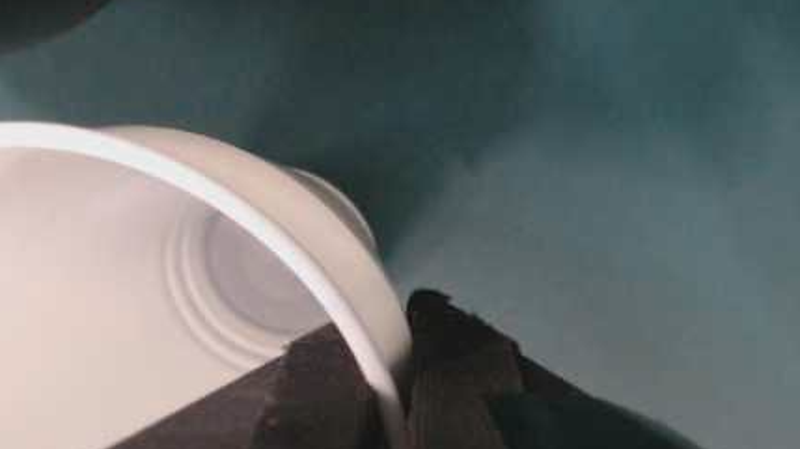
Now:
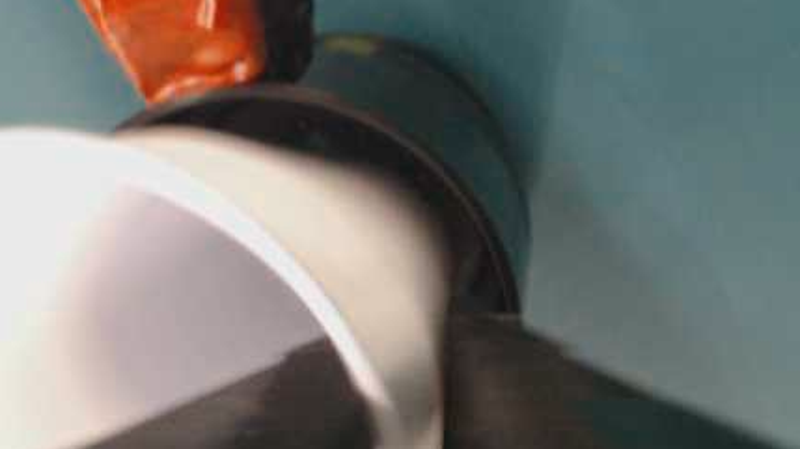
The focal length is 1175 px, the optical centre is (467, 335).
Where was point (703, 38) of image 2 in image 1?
out of view
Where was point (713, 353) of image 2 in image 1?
out of view
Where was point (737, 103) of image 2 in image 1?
out of view
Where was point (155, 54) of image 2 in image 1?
out of view
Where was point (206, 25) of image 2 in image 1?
out of view
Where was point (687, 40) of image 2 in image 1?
out of view
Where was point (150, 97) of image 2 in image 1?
out of view
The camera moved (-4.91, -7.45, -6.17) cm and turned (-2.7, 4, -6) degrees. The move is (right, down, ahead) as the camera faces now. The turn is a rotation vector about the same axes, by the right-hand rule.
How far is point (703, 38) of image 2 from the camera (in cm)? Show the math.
In image 1: out of view, so can't triangulate
Estimated depth ≈ 20.9 cm
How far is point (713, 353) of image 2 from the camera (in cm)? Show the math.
In image 1: out of view, so can't triangulate
Estimated depth ≈ 23.3 cm
